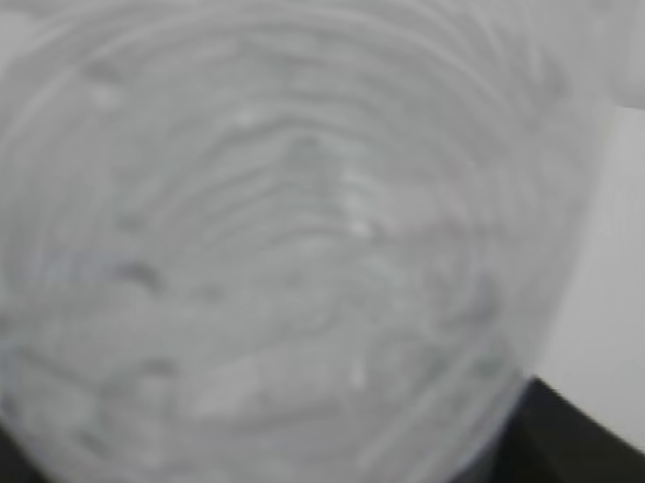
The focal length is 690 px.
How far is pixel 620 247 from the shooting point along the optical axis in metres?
0.32

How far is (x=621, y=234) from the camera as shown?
12.77 inches

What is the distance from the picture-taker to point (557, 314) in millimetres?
289

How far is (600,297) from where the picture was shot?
296mm

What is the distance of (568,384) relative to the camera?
0.26 meters

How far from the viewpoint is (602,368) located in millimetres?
268

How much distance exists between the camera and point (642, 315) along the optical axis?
287mm

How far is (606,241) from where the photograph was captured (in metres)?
0.32
